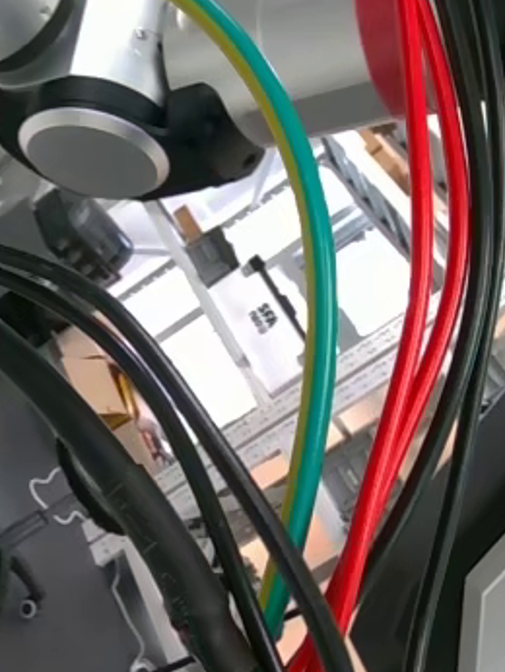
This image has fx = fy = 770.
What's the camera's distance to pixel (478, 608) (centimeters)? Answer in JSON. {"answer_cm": 20.2}
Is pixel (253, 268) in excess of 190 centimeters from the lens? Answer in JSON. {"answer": true}
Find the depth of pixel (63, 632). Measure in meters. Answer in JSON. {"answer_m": 2.138}
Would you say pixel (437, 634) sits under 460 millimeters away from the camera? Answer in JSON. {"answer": true}
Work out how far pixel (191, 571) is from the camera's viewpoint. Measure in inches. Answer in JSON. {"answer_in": 3.2}
